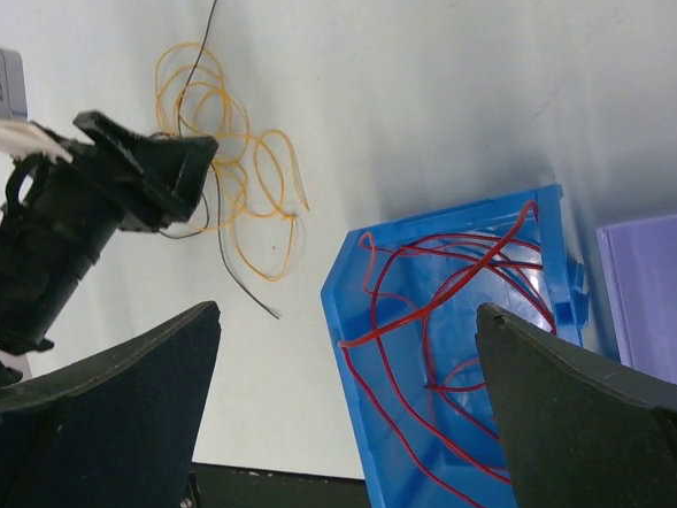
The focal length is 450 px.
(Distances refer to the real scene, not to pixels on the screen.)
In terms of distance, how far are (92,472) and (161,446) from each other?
0.03 meters

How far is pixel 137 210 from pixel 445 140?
9.51 inches

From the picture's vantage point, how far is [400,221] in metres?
0.33

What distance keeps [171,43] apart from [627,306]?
19.63 inches

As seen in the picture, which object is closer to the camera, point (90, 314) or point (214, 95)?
point (214, 95)

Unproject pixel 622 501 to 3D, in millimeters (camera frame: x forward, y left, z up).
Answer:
(69, -45, -39)

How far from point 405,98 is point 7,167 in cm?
66.0

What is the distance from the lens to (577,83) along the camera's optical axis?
11.92 inches

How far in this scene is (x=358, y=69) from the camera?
38.4cm

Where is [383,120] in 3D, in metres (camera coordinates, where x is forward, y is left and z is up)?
(0.379, -0.038, 0.113)

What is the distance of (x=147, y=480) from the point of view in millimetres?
97

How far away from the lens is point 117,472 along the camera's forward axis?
0.279ft

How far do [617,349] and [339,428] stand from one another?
0.27 meters

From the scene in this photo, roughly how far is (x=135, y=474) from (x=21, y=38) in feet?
2.48

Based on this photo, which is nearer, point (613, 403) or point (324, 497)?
point (613, 403)

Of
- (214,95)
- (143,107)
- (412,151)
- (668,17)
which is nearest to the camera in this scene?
(668,17)

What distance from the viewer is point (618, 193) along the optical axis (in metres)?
0.30

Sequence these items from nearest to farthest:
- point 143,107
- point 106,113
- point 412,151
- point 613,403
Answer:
point 613,403 → point 412,151 → point 143,107 → point 106,113

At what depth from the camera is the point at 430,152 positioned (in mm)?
363

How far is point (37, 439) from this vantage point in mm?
64

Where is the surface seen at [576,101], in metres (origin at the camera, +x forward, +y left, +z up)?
(0.305, -0.165, 0.105)

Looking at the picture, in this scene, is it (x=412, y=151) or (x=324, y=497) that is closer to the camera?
(x=412, y=151)

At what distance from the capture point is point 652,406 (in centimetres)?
6.3
